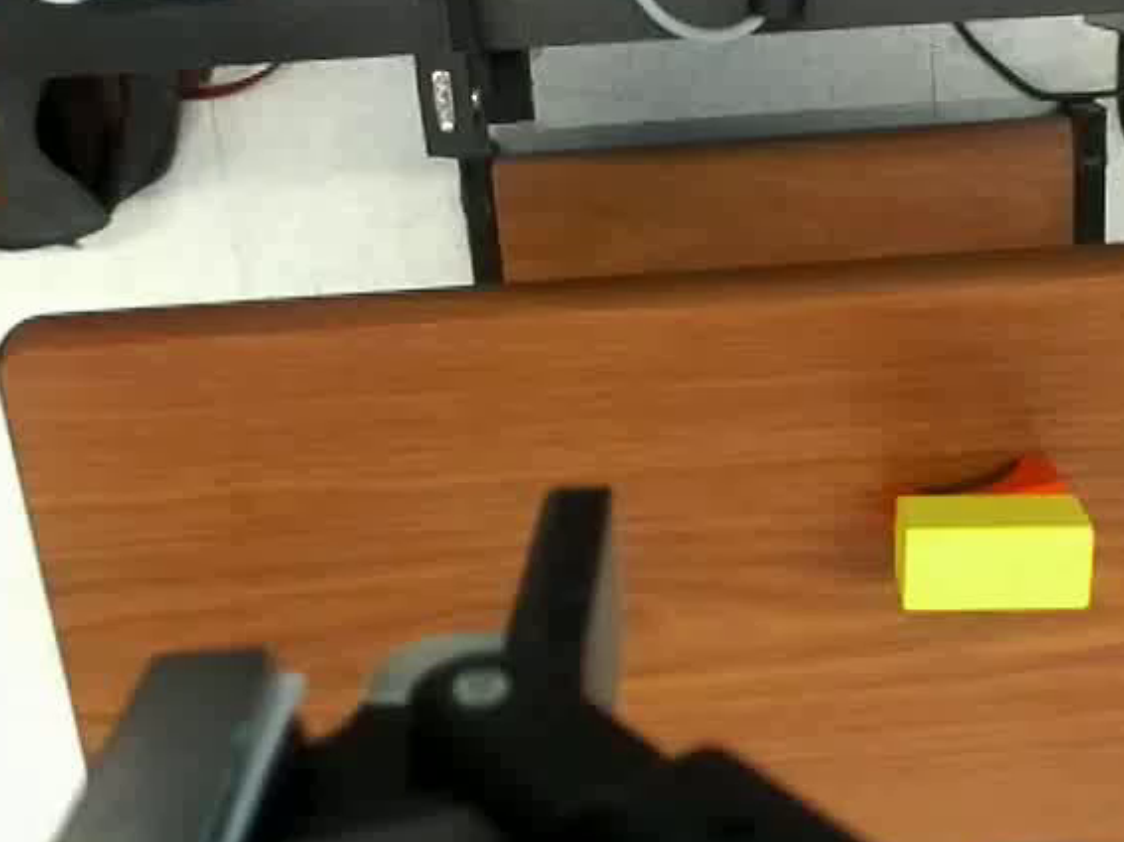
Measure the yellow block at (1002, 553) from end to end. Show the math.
Physical size ≈ 6.3 cm
Opposite edges: (896, 553), (1093, 553)
Apparent size = 1093 - 896 = 197 px
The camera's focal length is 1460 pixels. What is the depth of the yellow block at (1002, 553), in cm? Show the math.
Distance = focal length × physical size / apparent size = 1460 × 6.3 / 197 = 46.7 cm
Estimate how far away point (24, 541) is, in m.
1.372
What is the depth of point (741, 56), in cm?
124.6
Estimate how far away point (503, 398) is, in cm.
51.5
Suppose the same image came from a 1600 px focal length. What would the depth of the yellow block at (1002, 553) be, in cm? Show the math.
Distance = focal length × physical size / apparent size = 1600 × 6.3 / 197 = 51.2 cm
